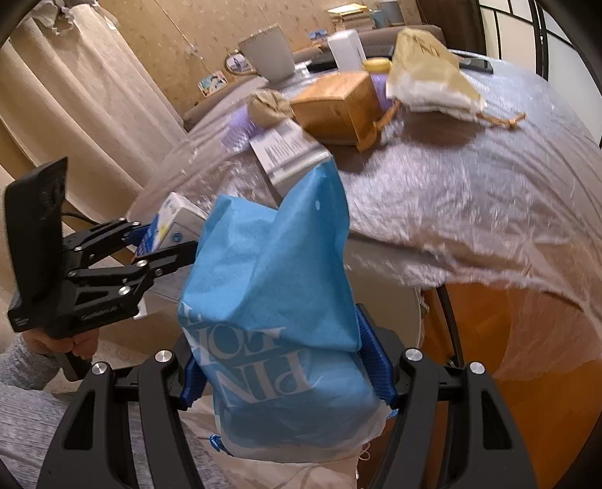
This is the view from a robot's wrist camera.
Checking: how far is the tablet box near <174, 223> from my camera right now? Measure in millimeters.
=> 155 millimetres.
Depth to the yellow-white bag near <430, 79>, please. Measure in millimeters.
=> The depth is 142 millimetres.
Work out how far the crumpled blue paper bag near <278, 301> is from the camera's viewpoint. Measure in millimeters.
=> Somewhere near 71 millimetres.
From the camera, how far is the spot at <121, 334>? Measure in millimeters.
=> Approximately 413 millimetres.
